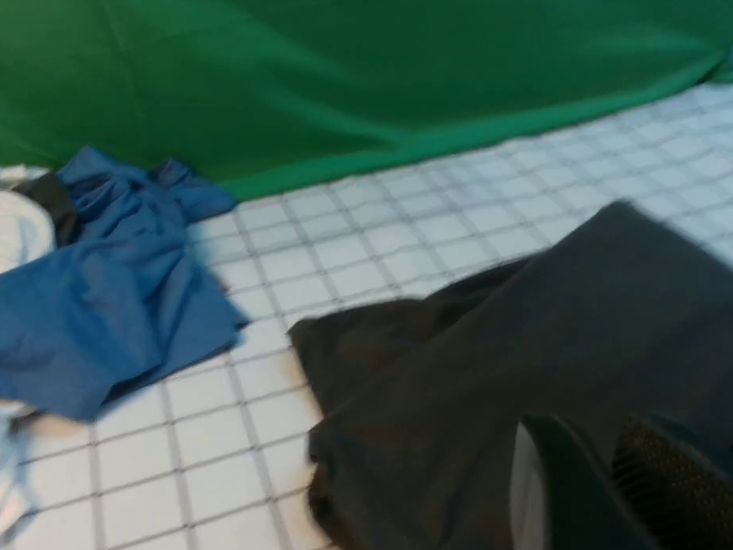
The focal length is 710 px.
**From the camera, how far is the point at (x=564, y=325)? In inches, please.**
17.7

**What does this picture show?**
A dark piece of fabric and a crumpled blue cloth lie on a white surface with grid lines, with a green sheet behind them and part of a gripper at the bottom right.

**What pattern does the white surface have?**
A grid of dark lines

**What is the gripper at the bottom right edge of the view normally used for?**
It is used to grasp and hold objects so they can be picked up or moved.

